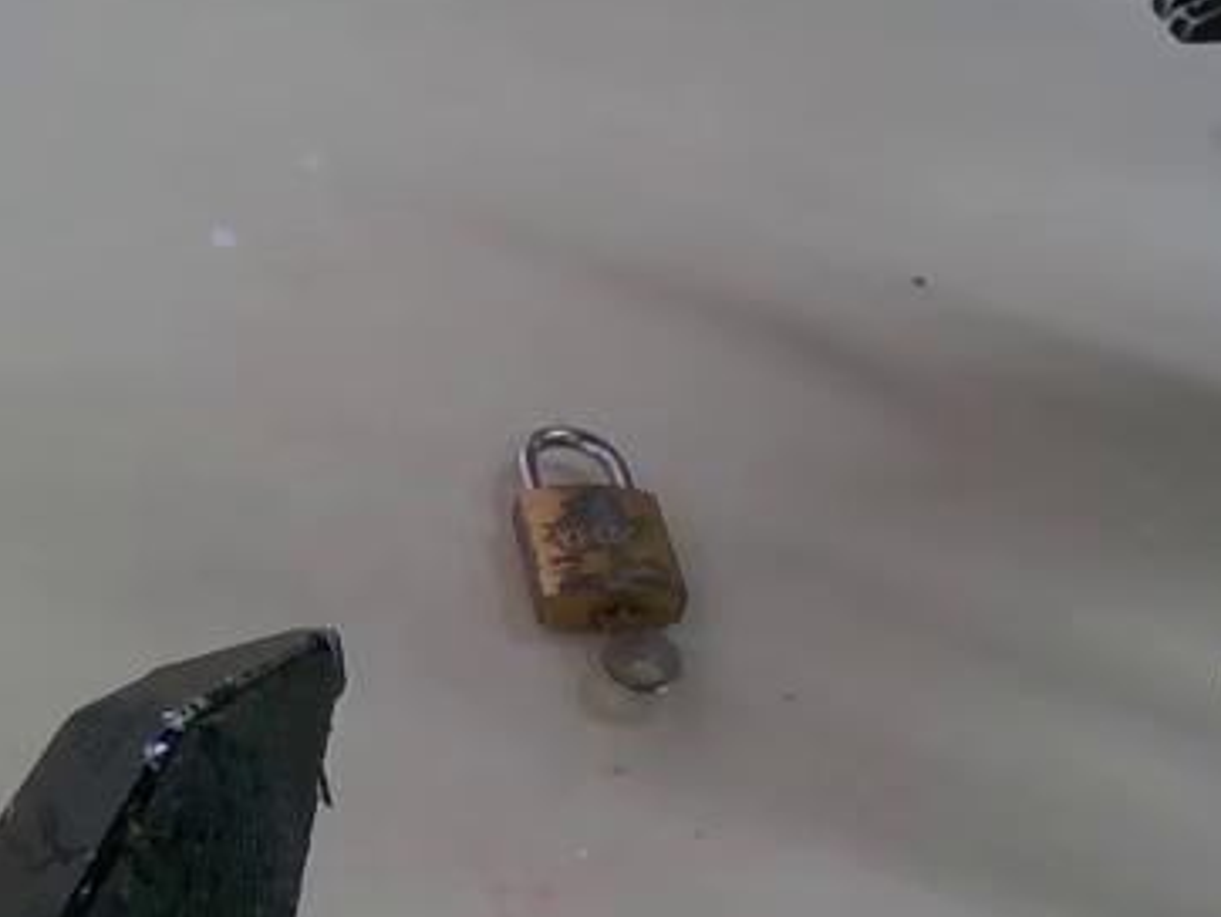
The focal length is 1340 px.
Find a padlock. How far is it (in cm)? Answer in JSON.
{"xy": [595, 551], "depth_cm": 19.9}
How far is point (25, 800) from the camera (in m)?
0.07
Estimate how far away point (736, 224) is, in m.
0.30
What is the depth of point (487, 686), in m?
0.19
